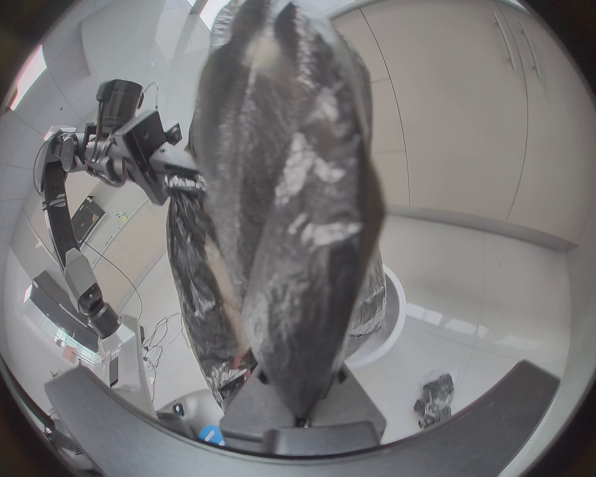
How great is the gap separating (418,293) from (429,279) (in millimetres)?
64

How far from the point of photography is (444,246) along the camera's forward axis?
1.568ft

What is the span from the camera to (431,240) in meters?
0.524

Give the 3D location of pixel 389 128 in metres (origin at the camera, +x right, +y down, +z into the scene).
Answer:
(0.279, -0.335, 0.390)

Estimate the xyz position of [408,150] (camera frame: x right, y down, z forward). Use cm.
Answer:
(34.6, -27.3, 40.2)

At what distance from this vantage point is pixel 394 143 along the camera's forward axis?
1.363ft

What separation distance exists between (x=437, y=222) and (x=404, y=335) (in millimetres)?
490

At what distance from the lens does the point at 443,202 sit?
43.3 cm

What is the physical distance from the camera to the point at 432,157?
36.5cm

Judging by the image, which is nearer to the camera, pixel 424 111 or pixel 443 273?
pixel 424 111

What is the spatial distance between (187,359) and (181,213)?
95.9 cm

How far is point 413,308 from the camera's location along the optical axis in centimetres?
41.1

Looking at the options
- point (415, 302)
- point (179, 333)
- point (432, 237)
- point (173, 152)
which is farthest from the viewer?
point (179, 333)

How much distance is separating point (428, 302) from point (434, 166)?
423mm

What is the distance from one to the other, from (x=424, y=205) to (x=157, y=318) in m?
1.871

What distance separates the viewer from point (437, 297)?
38.9cm

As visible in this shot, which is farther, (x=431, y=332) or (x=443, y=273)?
(x=443, y=273)

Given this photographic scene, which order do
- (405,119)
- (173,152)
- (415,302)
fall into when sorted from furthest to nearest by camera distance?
(415,302), (405,119), (173,152)

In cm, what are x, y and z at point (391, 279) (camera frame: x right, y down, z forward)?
(18.3, 8.1, 28.2)

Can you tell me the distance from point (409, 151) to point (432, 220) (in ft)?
1.140

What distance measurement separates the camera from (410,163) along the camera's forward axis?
1.405 ft

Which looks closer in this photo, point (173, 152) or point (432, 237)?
point (173, 152)

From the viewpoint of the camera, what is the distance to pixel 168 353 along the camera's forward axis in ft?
2.268
